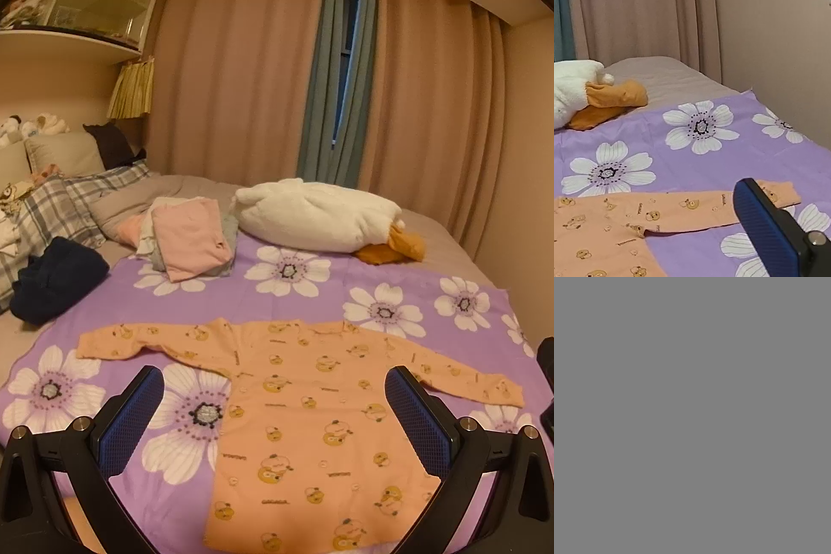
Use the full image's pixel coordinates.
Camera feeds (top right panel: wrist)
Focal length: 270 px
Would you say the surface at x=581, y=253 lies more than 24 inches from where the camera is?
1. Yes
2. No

2

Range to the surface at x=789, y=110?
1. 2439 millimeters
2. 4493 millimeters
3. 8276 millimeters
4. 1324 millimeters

4

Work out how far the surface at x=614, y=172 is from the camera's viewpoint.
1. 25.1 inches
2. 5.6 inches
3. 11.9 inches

1

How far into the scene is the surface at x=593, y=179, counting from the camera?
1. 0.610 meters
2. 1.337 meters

1

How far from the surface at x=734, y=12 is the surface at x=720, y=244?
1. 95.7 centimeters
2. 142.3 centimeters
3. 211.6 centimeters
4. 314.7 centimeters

2

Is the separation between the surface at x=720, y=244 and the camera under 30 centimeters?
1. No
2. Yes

1

